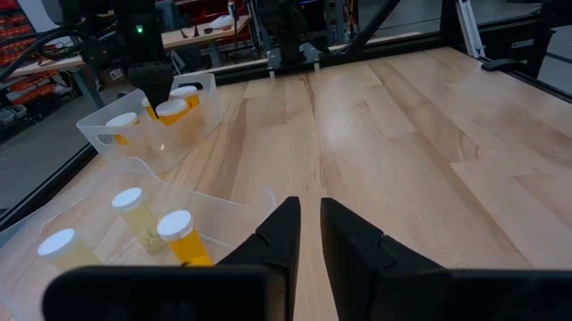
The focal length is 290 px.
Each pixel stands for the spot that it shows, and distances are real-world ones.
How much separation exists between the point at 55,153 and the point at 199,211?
3.35 metres

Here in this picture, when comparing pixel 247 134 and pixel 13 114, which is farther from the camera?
pixel 13 114

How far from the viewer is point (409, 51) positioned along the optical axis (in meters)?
0.68

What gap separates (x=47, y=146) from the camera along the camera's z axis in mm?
3034

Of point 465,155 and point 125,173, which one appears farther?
point 125,173

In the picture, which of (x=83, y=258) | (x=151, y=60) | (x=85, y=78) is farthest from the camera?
(x=85, y=78)

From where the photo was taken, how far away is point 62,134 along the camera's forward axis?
3.27 metres

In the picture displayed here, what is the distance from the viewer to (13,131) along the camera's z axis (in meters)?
3.47

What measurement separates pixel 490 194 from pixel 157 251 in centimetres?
33.1

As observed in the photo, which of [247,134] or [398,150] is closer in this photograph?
[398,150]

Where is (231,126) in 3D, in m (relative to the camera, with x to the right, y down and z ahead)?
(-0.099, -0.066, 0.508)

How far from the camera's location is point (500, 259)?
0.727 ft

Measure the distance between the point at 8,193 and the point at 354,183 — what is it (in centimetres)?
309.8

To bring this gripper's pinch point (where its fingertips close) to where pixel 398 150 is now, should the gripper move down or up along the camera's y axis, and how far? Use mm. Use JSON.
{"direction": "up", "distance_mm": 36}

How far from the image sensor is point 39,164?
2704 mm

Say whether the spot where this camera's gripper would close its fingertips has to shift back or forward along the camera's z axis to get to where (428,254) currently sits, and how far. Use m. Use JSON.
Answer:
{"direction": "forward", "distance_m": 0.126}

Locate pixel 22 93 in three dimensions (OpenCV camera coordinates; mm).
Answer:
(-3270, -871, 3529)

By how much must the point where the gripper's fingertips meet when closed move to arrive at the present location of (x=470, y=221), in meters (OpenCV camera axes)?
(0.152, 0.033, 0.146)

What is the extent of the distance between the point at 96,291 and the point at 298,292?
0.21m

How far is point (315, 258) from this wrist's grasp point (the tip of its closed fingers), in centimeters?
15.6

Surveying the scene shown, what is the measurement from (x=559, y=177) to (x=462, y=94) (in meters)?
0.22

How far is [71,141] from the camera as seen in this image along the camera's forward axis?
3.03 m

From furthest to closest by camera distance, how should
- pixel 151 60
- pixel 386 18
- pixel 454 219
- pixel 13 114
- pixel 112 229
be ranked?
pixel 13 114 → pixel 386 18 → pixel 151 60 → pixel 112 229 → pixel 454 219

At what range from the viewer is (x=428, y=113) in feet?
1.40

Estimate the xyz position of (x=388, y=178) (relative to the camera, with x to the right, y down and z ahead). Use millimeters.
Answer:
(112, 17, 322)

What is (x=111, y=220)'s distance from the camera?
0.34 m

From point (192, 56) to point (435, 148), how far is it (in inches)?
131.06
